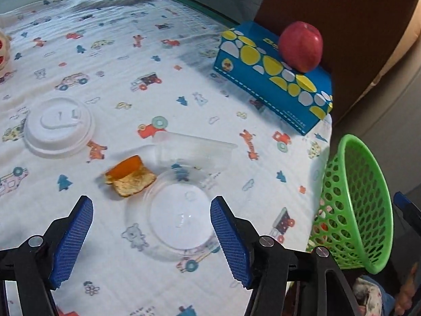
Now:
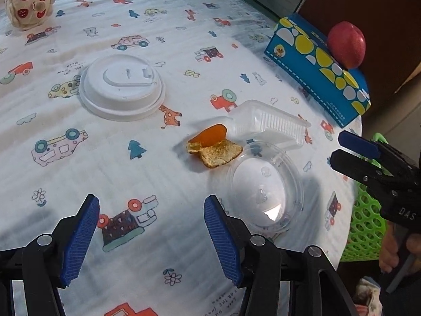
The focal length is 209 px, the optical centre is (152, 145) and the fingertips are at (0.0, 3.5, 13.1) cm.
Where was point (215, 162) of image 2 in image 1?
[128, 191]
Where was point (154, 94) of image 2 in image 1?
[81, 133]
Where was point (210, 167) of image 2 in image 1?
[124, 196]
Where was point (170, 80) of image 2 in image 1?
[101, 115]
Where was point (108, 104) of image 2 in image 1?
[43, 145]
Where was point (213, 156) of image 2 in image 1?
[129, 186]
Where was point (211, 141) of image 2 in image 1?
[122, 174]
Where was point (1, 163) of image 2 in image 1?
out of view
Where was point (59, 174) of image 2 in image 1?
[8, 203]
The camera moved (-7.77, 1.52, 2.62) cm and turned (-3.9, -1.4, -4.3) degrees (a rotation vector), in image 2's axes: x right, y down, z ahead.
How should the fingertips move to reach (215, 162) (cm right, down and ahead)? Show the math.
In image 1: (128, 191)
Lens distortion: small
With the camera's turn undone = (128, 191) rotated by (3.9, 1.4, 4.3) degrees = (131, 174)
Shift in x = 131 - 215 = -84 px
Pixels from centre = 131 - 152 = -21 px
Depth = (focal length · move right - pixels from centre · move ahead) / shift = (209 · (-7.77) - (-21) · 2.62) / (-84) = (-1623.93 - (-55.02)) / (-84) = -1568.91 / (-84) = 18.7 cm
Right of the camera = (x - centre x) · depth / focal length = (215 - 152) · 18.7 / 209 = 5.6 cm
Down from the camera = (y - centre y) · depth / focal length = (162 - 145) · 18.7 / 209 = 1.5 cm
From the fingertips = (right, down, depth) - fingertips = (5.6, 1.5, 18.7) - (0.0, 3.5, 13.1) = (5.6, -2.0, 5.6) cm
Between the fingers? no
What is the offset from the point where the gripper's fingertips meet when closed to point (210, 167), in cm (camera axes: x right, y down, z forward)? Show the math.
In image 1: (124, 196)
Lens distortion: small
With the camera's turn undone = (124, 196) rotated by (3.9, 1.4, 4.3) degrees = (126, 179)
Shift in x = 126 - 210 = -84 px
Pixels from centre = 126 - 152 = -26 px
Depth = (focal length · move right - pixels from centre · move ahead) / shift = (209 · (-7.77) - (-26) · 2.62) / (-84) = (-1623.93 - (-68.12)) / (-84) = -1555.81 / (-84) = 18.5 cm
Right of the camera ≈ 5.3 cm
Down from the camera ≈ 2.0 cm
From the fingertips = (right, down, depth) - fingertips = (5.3, 2.0, 18.5) - (0.0, 3.5, 13.1) = (5.3, -1.5, 5.4) cm
Between the fingers? no
